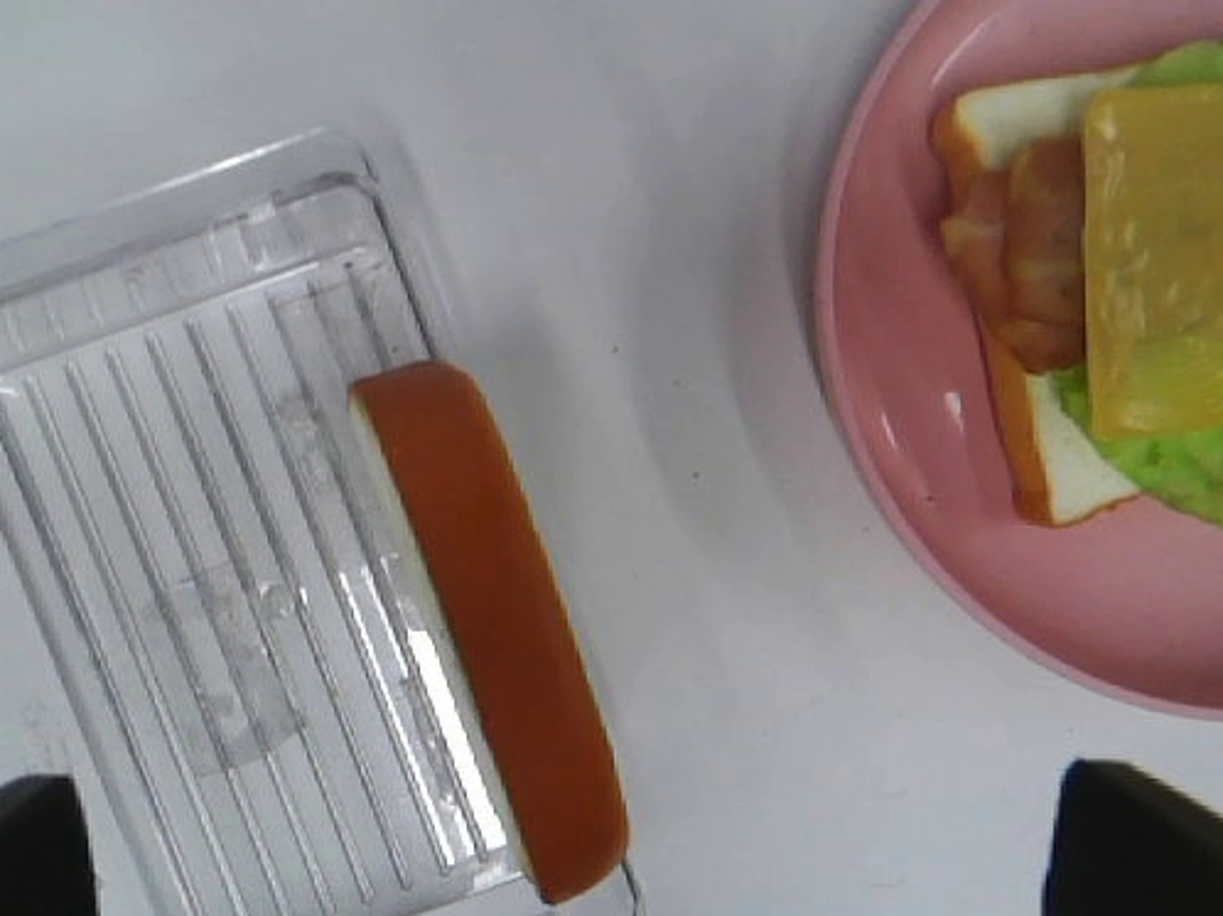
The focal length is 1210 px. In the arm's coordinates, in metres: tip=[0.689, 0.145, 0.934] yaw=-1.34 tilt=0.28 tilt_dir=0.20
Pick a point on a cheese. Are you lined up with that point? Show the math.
Cheese: pixel (1221, 234)
Where the gripper would land: (556, 700)
Gap right in the image ≈ 0.156 m
Gap up in the image ≈ 0.090 m
Image right, in the arm's axes = (cos(yaw), sin(yaw)) = (cos(-1.34), sin(-1.34)) = (0.229, -0.973)
Image up, in the arm's axes = (-sin(yaw), cos(yaw)) = (0.973, 0.229)
Move = gap right · image right + gap up · image up = 0.156 · (0.229, -0.973) + 0.090 · (0.973, 0.229) = (0.123, -0.131) m
Target = tip + move = (0.689, 0.145) + (0.123, -0.131) = (0.812, 0.014) m
Distance to move = √(0.123² + (-0.131)²) = 0.180 m
Lined up (within 0.02 m)? 0.180 ≥ 0.02, so no
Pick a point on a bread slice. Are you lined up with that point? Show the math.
Bread slice: pixel (1062, 480)
Where the gripper would land: (556, 700)
Gap right in the image ≈ 0.125 m
Gap up in the image ≈ 0.032 m
Image right, in the arm's axes = (cos(yaw), sin(yaw)) = (cos(-1.34), sin(-1.34)) = (0.229, -0.973)
Image up, in the arm's axes = (-sin(yaw), cos(yaw)) = (0.973, 0.229)
Move = gap right · image right + gap up · image up = 0.125 · (0.229, -0.973) + 0.032 · (0.973, 0.229) = (0.060, -0.114) m
Target = tip + move = (0.689, 0.145) + (0.060, -0.114) = (0.749, 0.031) m
Distance to move = √(0.060² + (-0.114)²) = 0.129 m
Lined up (within 0.02 m)? 0.129 ≥ 0.02, so no
